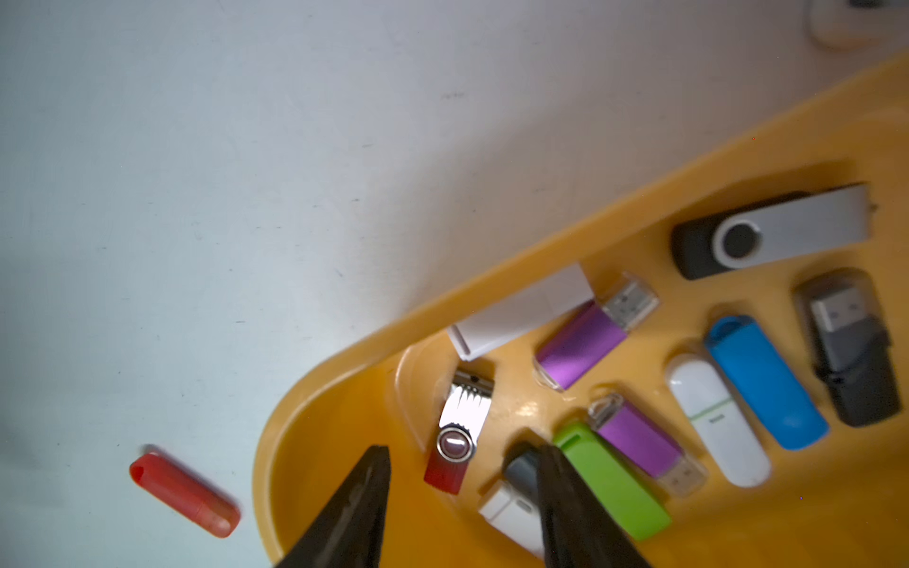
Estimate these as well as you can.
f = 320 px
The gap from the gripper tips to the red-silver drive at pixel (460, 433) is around four centimetres.
